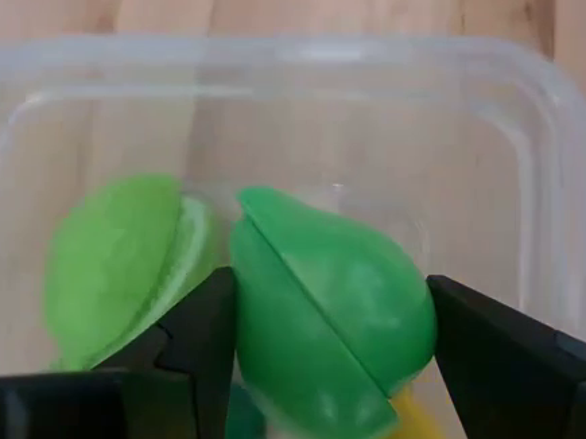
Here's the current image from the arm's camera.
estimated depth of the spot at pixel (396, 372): 0.090 metres.
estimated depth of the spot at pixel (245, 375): 0.100 metres.
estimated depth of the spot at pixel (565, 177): 0.159 metres.
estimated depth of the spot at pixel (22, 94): 0.207 metres.
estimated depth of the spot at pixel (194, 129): 0.188 metres.
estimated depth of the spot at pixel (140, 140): 0.191 metres.
